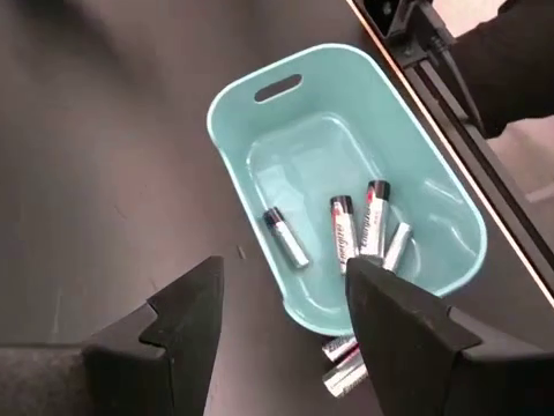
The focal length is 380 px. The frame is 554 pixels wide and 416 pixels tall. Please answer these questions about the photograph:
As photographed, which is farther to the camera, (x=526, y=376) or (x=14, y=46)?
(x=14, y=46)

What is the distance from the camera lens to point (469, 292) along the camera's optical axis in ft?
0.770

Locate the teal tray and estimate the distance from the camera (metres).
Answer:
(433,173), 0.208 metres

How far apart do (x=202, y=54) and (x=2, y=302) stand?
248 mm

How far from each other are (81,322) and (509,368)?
26.4 cm

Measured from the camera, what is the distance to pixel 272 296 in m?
0.243

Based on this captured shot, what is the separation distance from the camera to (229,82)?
303 mm

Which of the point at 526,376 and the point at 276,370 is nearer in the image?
the point at 526,376

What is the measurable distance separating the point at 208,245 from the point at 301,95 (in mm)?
120

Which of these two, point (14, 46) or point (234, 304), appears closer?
point (234, 304)

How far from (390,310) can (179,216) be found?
0.691 ft

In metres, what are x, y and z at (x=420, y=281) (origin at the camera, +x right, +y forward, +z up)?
(0.087, 0.232, -0.045)

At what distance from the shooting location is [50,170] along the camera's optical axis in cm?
28.9

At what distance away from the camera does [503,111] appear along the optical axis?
0.574 m

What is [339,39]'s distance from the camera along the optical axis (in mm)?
307

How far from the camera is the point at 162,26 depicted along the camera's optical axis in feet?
1.085

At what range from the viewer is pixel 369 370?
0.296 feet

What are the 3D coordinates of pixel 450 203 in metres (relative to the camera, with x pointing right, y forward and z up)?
(0.091, 0.203, 0.002)
